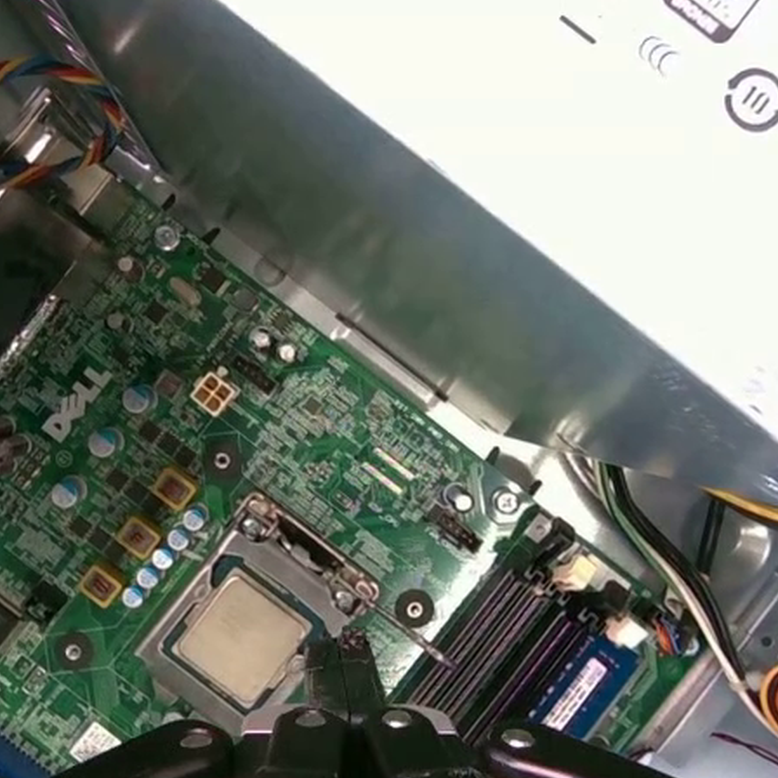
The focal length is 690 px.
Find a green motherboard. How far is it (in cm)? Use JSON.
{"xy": [165, 407], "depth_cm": 21.2}
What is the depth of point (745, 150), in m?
0.07
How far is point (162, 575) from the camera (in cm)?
20.8
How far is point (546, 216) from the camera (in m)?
0.07
